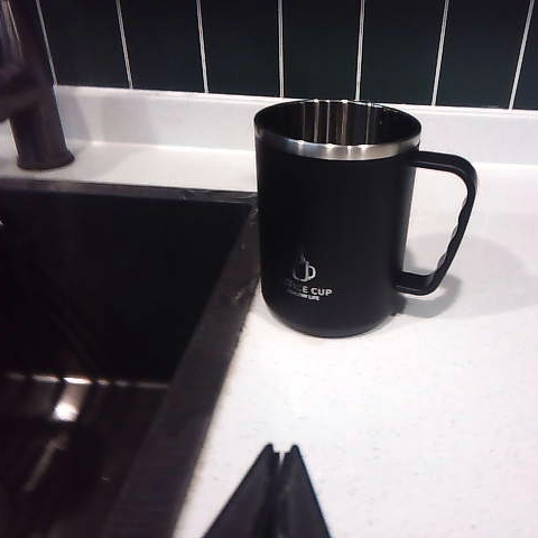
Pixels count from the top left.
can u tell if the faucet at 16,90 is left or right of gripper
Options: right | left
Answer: left
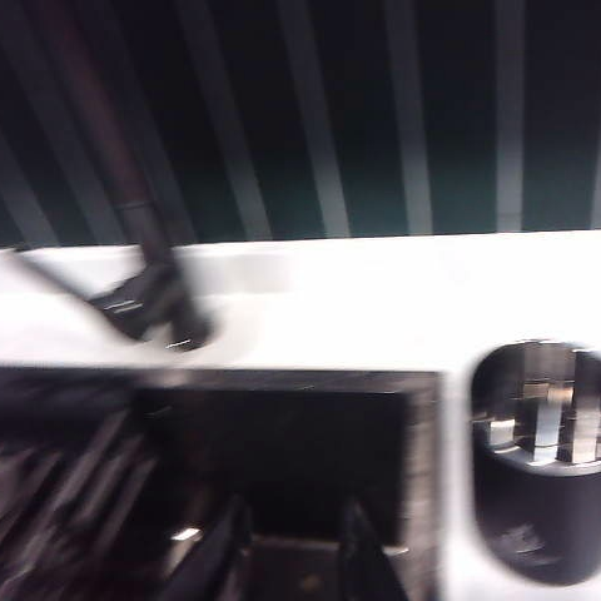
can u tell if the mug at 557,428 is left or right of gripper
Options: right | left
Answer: right
